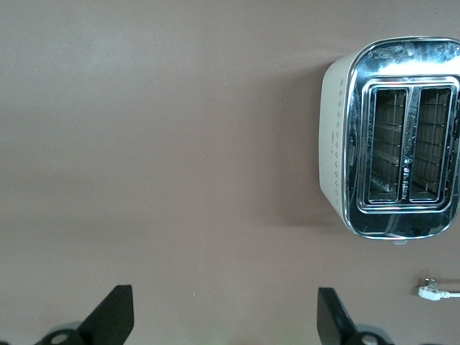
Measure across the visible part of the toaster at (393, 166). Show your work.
Real span ~ 24.5 cm
Opposite edges: (390, 238), (401, 37)
Span in pixels = sqrt((401 - 390)**2 + (238 - 37)**2) = 201 px
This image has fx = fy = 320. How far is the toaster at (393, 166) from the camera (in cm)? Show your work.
Depth = focal length * real span / span in pixels = 320 * 24.5 / 201 = 39.0 cm
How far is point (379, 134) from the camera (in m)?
0.449
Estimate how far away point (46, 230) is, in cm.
61.0
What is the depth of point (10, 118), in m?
0.557
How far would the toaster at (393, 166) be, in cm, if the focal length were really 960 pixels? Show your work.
Depth = focal length * real span / span in pixels = 960 * 24.5 / 201 = 117.0 cm
